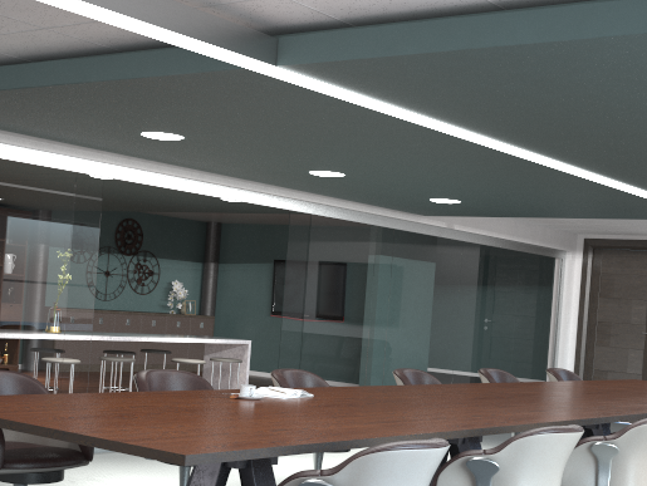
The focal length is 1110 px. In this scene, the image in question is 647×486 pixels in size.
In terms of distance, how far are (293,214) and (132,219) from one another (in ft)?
22.5

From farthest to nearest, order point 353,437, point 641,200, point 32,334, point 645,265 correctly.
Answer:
point 645,265, point 641,200, point 32,334, point 353,437

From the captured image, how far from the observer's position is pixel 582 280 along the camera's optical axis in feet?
43.6

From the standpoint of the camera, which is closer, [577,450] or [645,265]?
[577,450]

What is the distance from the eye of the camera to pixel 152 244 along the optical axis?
52.4 feet

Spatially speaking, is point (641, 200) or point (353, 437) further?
point (641, 200)

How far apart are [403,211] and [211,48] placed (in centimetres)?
636

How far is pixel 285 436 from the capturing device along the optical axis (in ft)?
11.6

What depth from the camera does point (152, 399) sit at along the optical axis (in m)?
4.38

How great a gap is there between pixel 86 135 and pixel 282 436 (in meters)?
3.64

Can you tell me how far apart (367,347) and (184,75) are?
5.79 meters

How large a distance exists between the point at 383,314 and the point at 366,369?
558mm

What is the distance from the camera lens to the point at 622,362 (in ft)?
42.5

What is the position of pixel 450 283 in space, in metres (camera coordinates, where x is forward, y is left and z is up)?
(11.25, -1.28, -0.41)

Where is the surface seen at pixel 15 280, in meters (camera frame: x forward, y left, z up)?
(7.00, 1.94, -0.24)

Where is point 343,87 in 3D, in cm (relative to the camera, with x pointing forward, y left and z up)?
(463, -8, 64)

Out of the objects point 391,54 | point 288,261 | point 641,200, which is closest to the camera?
point 391,54

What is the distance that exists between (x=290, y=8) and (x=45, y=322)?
380cm

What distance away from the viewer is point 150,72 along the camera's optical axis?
15.5ft

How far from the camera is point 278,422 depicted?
391 cm

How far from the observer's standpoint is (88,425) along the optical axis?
344cm

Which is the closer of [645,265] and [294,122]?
[294,122]

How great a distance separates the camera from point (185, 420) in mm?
3773
